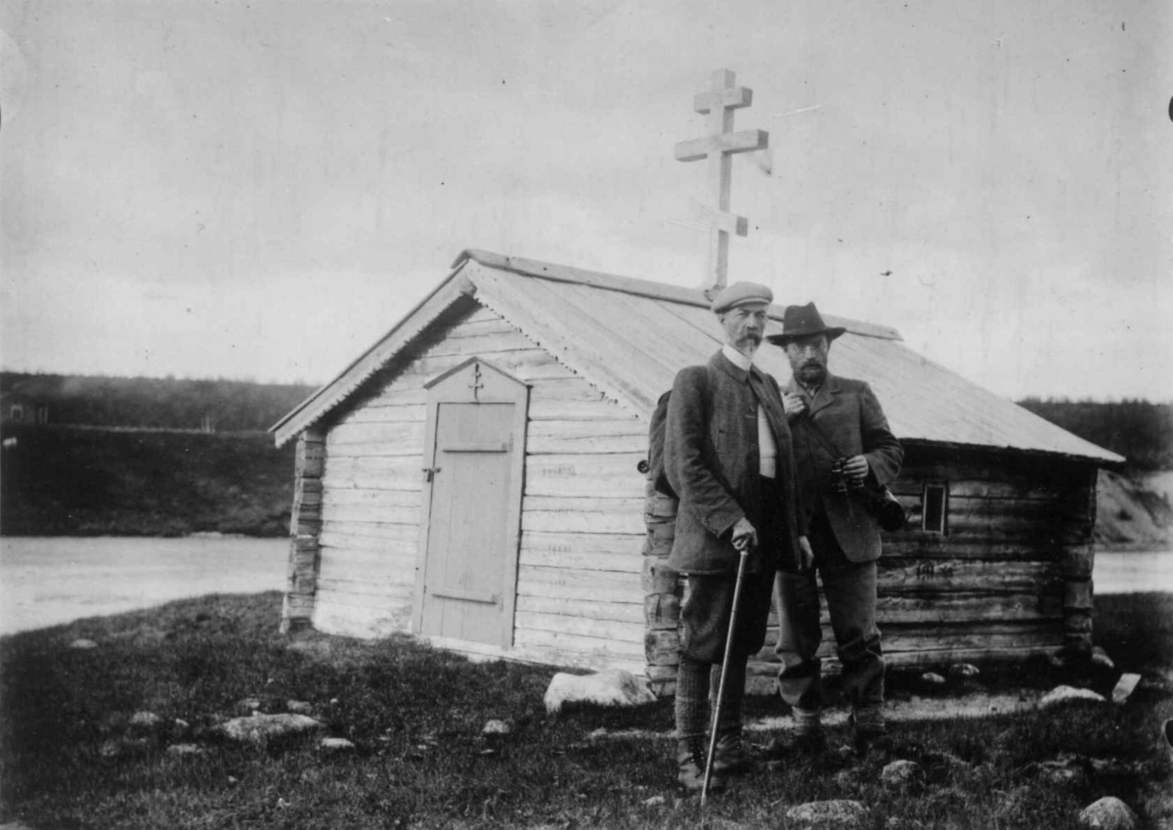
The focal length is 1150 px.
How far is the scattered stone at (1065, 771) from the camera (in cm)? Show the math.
Edges: (1040, 774), (1085, 769)
Real size ≈ 22.1 cm
Size in the image = √((1085 − 1040)² + (774 − 769)²) = 45 px
Distance = focal length × real size ÷ size in the image = 1150 × 22.1 ÷ 45 = 564.8 cm
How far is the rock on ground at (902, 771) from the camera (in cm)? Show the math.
Edges: (879, 779), (919, 767)
Real size ≈ 19.9 cm
Size in the image = √((919 − 879)² + (779 − 767)²) = 42 px
Distance = focal length × real size ÷ size in the image = 1150 × 19.9 ÷ 42 = 544.9 cm
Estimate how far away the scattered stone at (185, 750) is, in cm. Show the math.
Edges: (167, 750), (202, 748)
Real size ≈ 19.4 cm
Size in the image = √((202 − 167)² + (750 − 748)²) = 35 px
Distance = focal length × real size ÷ size in the image = 1150 × 19.4 ÷ 35 = 637.4 cm
